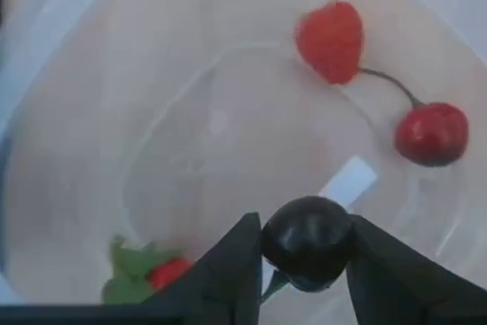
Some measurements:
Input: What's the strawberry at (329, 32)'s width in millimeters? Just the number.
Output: 23
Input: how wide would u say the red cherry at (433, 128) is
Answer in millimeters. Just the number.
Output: 24
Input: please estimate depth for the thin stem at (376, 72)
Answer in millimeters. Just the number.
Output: 146
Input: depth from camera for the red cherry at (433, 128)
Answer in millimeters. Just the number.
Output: 124
